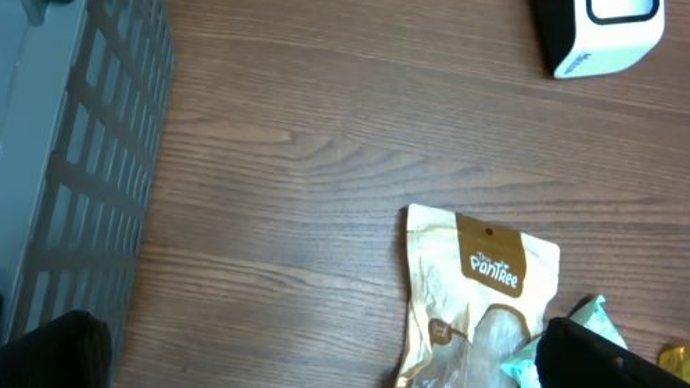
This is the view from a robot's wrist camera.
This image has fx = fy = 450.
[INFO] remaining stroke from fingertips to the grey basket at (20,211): 5.6 centimeters.
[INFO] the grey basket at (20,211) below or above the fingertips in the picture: Above.
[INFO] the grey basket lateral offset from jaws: Left: 9.8 centimeters.
